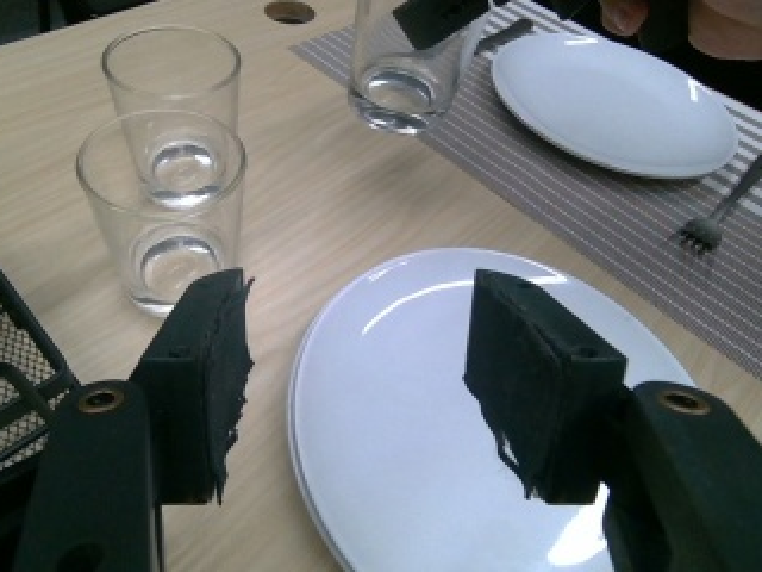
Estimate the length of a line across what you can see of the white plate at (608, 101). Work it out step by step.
Real span ≈ 19.9 cm
Edges: (493, 66), (734, 146)
Span in pixels = √((734 − 493)² + (146 − 66)²) = 254 px
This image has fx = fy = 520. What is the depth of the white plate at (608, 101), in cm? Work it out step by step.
Depth = focal length × real span / span in pixels = 520 × 19.9 / 254 = 40.7 cm
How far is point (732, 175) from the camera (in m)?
0.410
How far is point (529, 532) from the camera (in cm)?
22.5
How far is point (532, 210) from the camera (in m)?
0.361
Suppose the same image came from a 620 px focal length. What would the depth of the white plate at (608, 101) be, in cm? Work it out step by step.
Depth = focal length × real span / span in pixels = 620 × 19.9 / 254 = 48.6 cm
